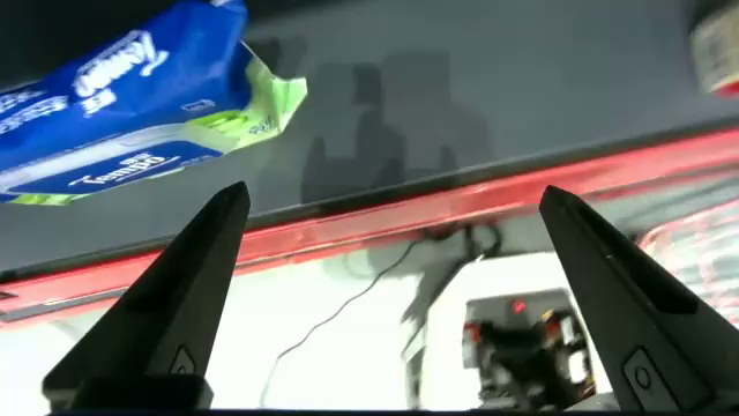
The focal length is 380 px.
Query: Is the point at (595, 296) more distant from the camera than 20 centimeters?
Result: Nope.
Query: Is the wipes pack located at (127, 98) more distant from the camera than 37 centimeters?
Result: Nope.
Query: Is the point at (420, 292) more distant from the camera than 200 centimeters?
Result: Nope.
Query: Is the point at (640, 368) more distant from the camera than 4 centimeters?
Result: Yep.
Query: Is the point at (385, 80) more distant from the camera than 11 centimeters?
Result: Yep.
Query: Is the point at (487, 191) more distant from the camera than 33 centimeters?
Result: Nope.
